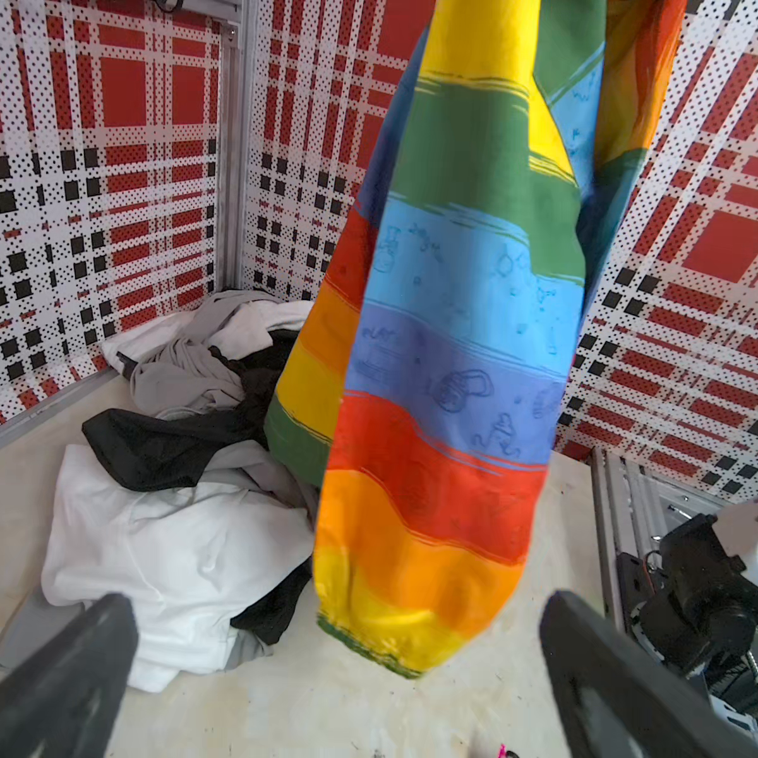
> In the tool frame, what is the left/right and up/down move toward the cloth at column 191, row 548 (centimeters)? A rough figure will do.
It's 12 cm to the left and 21 cm down in the gripper's frame.
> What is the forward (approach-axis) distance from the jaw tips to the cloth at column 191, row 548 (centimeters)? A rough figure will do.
Around 21 cm forward.
